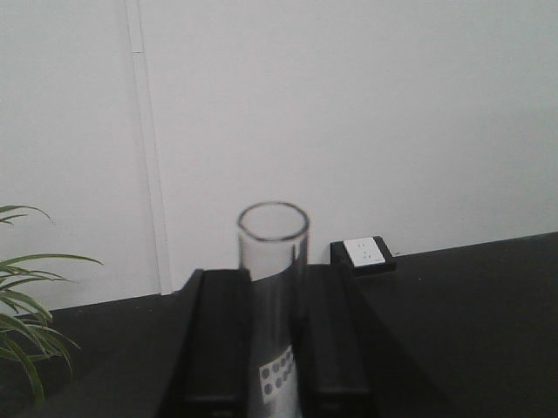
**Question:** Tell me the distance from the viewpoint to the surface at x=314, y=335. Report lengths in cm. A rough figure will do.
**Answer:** The depth is 9 centimetres.

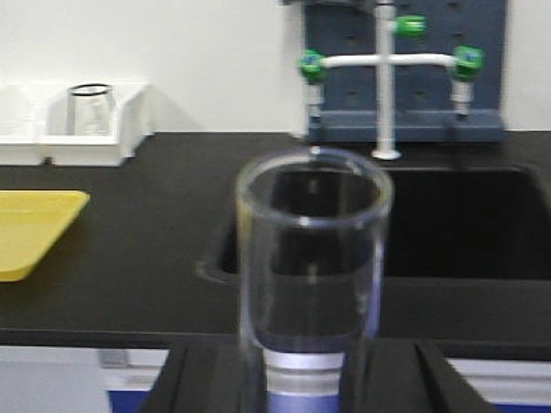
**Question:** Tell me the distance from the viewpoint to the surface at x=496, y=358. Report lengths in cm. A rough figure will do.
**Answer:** The depth is 78 centimetres.

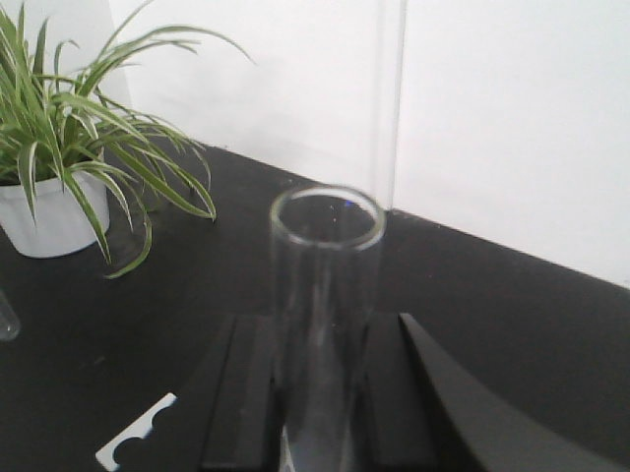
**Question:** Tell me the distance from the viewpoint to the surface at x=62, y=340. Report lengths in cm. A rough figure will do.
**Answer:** The depth is 58 centimetres.

